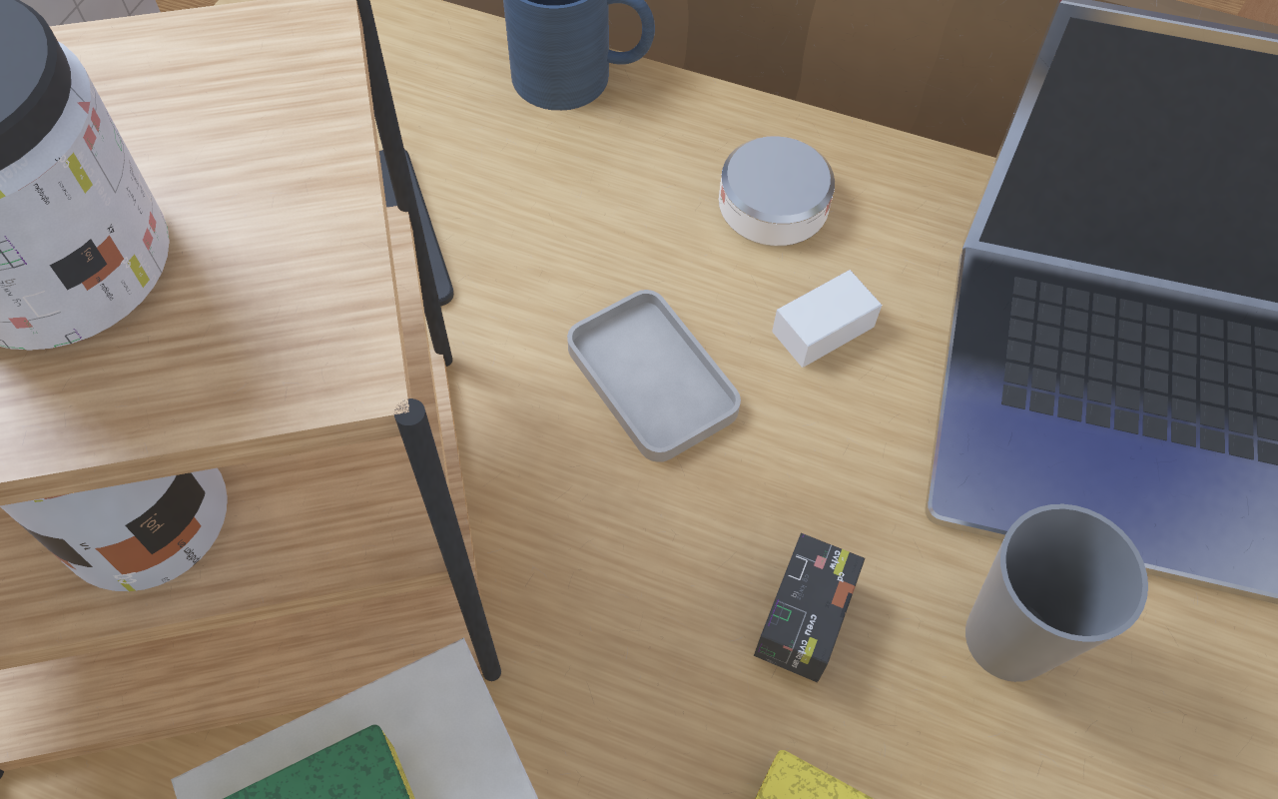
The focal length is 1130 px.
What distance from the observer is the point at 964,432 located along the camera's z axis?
0.764 meters

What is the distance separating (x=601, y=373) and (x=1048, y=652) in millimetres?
343

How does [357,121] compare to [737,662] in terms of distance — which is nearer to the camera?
[357,121]

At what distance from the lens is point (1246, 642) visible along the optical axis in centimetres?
70.7

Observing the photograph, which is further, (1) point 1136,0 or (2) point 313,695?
(1) point 1136,0

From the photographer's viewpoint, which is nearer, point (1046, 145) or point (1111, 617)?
point (1111, 617)

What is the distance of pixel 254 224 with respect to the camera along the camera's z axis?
451 millimetres

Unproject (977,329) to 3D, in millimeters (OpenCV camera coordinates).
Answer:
(241, -50, 806)

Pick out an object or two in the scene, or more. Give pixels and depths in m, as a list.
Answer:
- can (776, 191): 0.836 m

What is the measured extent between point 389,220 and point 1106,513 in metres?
0.488

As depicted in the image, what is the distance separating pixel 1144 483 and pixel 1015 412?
0.093 metres

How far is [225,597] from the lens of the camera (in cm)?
53.2

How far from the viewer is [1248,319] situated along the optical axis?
81.5cm

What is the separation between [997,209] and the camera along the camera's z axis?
808 mm

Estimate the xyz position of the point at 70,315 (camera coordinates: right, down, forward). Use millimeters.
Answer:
(-202, -30, 402)

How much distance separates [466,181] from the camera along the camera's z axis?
881 millimetres

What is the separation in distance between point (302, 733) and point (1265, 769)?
549 millimetres

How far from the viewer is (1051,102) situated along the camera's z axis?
2.394 ft
